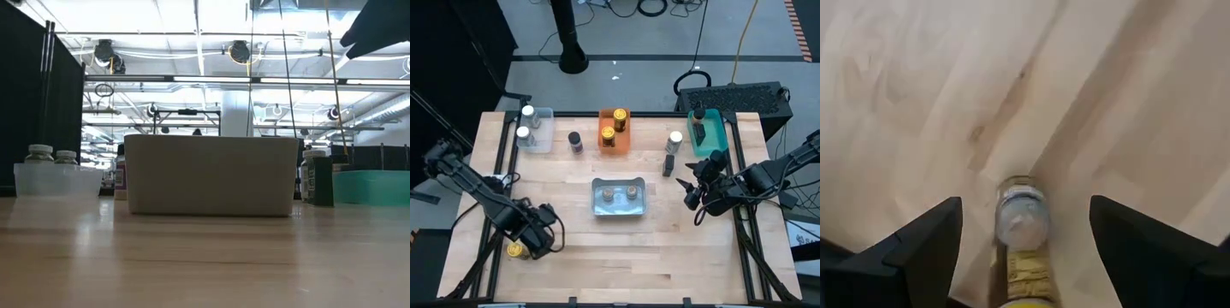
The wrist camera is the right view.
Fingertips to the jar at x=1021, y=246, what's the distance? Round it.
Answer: I'd put it at 4 inches.
